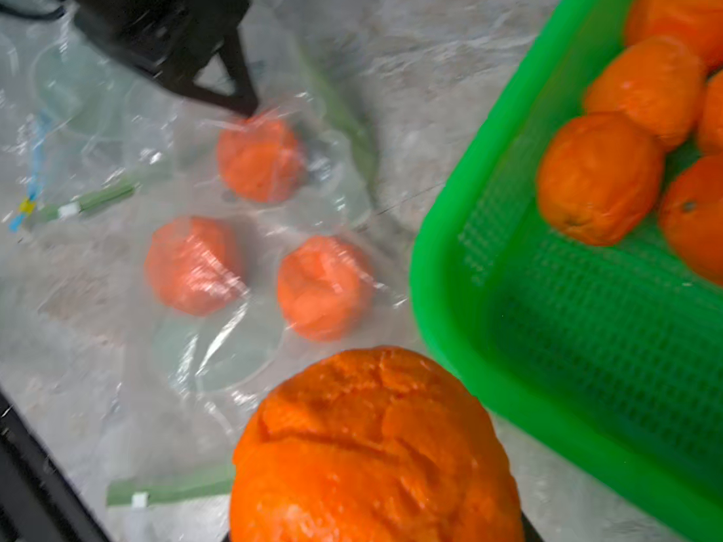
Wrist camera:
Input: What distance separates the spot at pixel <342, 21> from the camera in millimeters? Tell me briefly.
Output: Roughly 426 millimeters.
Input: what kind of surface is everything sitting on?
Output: A grey, marble-look surface
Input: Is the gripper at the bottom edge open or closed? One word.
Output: Unclear
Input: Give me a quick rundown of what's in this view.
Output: A wrinkled orange fruit is held up close at the bottom of the frame, next to a green plastic basket with more orange fruit on the right. On the left, clear zip bags lie on a grey surface with three orange fruits in or under the plastic. A black gripper-like part reaches in from the top left.
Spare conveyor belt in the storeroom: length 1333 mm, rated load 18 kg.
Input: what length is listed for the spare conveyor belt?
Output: 1333 mm
